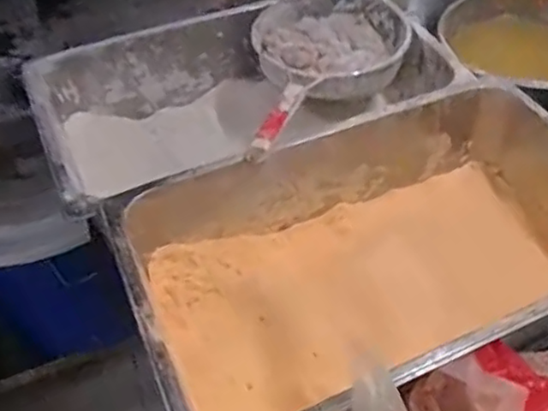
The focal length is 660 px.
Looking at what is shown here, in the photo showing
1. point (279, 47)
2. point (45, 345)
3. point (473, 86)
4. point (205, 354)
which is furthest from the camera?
point (45, 345)

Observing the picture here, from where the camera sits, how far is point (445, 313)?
2.350 feet

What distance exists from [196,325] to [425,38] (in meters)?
0.493

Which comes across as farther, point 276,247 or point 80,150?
point 80,150

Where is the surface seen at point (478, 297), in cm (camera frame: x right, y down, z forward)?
(22.8, 10.3, 71.4)

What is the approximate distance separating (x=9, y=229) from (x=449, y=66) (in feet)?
2.558

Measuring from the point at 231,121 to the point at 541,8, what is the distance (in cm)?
56.4

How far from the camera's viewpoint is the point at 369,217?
2.764 feet

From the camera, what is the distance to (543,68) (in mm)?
1156

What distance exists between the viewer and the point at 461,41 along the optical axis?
1097mm

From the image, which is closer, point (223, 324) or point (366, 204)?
point (223, 324)

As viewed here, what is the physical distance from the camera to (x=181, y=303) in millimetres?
748

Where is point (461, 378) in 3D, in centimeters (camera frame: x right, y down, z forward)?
(16.4, 15.1, 56.4)

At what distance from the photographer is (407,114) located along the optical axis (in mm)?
795

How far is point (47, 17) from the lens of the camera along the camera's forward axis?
1.151m

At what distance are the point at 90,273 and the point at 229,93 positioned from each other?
1.520 ft

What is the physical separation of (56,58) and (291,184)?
37.5cm

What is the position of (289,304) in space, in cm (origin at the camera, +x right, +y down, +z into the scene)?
(2.0, 11.3, 75.8)

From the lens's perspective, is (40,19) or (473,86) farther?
(40,19)

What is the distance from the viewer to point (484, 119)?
33.19 inches

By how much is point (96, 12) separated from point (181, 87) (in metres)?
0.309

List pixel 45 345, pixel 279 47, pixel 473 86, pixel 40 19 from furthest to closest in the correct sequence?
pixel 45 345
pixel 40 19
pixel 279 47
pixel 473 86

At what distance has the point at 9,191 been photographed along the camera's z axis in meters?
1.203
